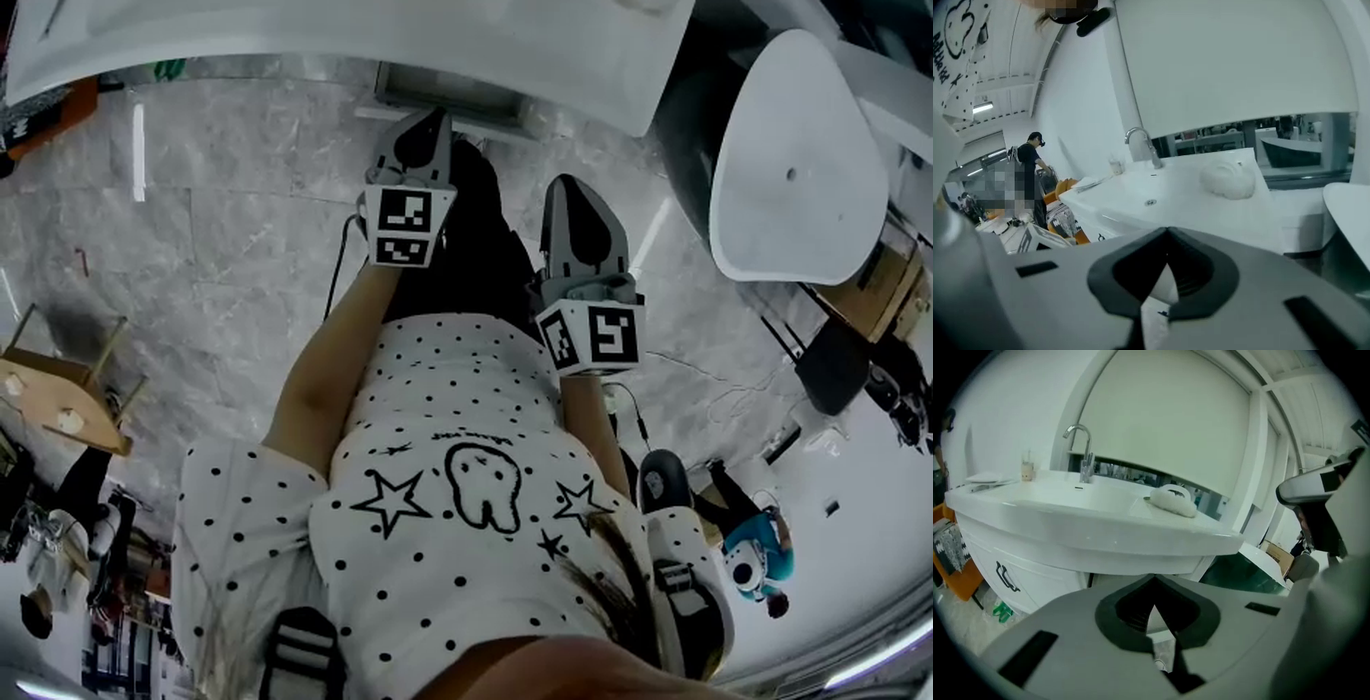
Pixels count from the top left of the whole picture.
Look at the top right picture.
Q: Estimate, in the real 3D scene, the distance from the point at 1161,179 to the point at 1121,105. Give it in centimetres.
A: 63.7cm
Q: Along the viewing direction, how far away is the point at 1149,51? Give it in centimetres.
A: 64.9cm
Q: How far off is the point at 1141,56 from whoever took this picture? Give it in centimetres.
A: 70.0cm
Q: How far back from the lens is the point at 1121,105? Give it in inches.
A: 32.5in
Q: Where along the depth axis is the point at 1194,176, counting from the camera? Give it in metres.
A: 0.481m
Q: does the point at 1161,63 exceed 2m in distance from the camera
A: No
